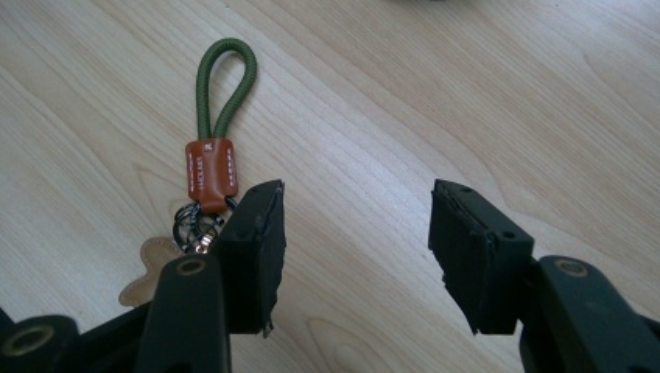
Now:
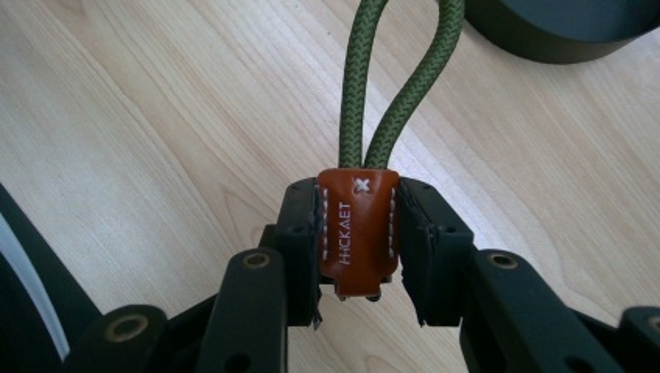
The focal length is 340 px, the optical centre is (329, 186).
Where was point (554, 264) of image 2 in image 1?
[492, 188]
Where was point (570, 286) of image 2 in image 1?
[514, 208]
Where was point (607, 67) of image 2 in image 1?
out of view
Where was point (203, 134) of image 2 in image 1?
[111, 117]
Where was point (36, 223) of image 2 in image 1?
out of view
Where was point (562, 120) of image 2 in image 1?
[469, 48]
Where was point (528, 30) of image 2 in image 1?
out of view
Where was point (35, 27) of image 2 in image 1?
out of view
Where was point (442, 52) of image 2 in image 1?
moved
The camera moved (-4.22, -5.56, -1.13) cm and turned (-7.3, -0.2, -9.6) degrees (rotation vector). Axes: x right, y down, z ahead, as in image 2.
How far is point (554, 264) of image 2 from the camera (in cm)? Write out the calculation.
Match in image 1: (492, 188)
Lens distortion: small
Without the rotation = (492, 188) rotated by (7.3, 0.2, 9.6) degrees = (495, 172)
Disparity in y = 172 - 264 = -92 px
Pixels from centre = 172 - 186 = -14 px
Depth = (focal length * move down - pixels from centre * move ahead) / disparity = (340 * (-5.56) - (-14) * (-1.13)) / (-92) = (-1890.4 - 15.82) / (-92) = -1906.22 / (-92) = 20.7 cm
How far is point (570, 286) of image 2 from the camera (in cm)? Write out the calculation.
Match in image 1: (514, 208)
Lens distortion: small
Without the rotation = (514, 208) rotated by (7.3, 0.2, 9.6) degrees = (512, 195)
Disparity in y = 195 - 286 = -91 px
Pixels from centre = 195 - 186 = 9 px
Depth = (focal length * move down - pixels from centre * move ahead) / disparity = (340 * (-5.56) - 9 * (-1.13)) / (-91) = (-1890.4 - (-10.17)) / (-91) = -1880.23 / (-91) = 20.7 cm
